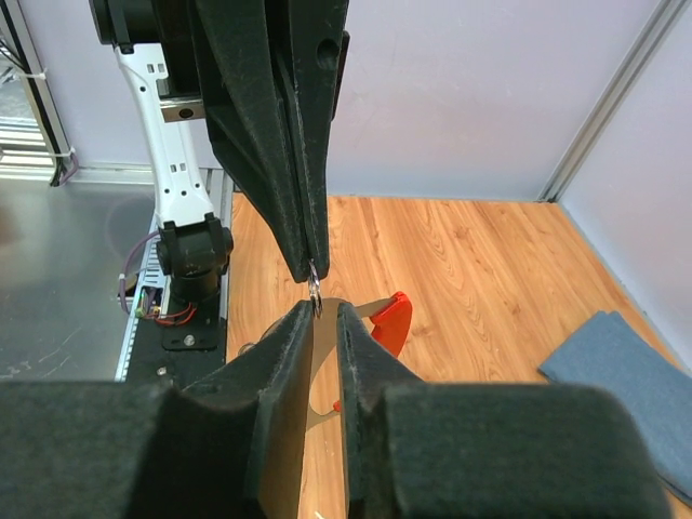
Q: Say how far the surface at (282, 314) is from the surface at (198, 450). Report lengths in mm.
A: 583
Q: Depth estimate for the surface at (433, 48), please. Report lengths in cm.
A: 71.7
